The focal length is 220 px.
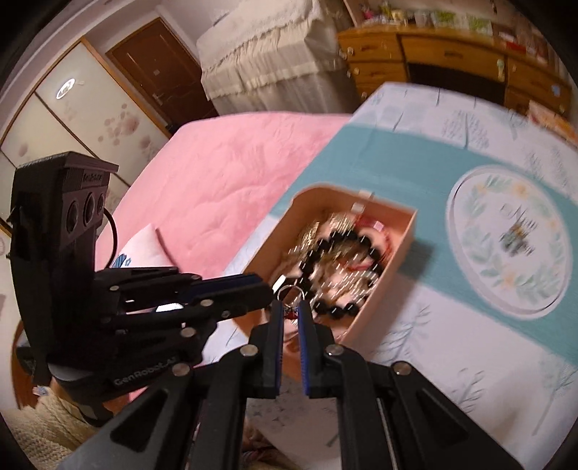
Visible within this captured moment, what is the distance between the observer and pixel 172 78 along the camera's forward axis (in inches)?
79.64

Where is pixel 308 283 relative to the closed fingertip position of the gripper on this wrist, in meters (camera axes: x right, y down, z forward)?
(0.017, -0.003, 0.081)

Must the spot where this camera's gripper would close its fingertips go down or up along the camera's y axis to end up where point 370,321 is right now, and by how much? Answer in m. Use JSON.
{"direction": "down", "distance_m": 0.033}

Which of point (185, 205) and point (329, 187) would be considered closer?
point (329, 187)

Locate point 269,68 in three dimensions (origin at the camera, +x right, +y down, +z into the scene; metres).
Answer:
(-0.131, -1.166, 1.077)

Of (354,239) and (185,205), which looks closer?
(354,239)

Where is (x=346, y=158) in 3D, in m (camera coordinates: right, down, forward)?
(0.088, -0.141, 0.315)

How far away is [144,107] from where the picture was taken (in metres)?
1.636

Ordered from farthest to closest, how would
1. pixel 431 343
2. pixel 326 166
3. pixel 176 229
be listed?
pixel 176 229, pixel 326 166, pixel 431 343

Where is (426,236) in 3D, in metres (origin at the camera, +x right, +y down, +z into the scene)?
(0.147, -0.014, 0.206)

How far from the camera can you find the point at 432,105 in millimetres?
293

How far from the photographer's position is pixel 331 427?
0.156 metres

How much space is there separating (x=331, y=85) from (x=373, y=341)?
1.311 m

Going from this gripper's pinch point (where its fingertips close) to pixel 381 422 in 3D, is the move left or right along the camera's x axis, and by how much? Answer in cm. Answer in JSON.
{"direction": "right", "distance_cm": 2.4}

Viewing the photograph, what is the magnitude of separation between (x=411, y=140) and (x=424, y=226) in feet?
0.537

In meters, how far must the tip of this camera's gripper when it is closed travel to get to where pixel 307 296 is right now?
0.074

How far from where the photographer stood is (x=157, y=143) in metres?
1.963

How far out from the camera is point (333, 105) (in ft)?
3.599

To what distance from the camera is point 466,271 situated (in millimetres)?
169

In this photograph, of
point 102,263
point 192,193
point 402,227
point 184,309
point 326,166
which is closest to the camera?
point 184,309

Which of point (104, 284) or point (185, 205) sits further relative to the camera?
point (185, 205)

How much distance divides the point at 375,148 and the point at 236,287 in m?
0.294

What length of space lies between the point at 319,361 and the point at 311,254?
15.2cm

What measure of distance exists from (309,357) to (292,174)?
0.526m

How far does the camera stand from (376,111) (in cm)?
34.5

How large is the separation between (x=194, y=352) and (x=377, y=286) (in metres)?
0.138

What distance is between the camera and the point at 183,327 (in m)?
0.102
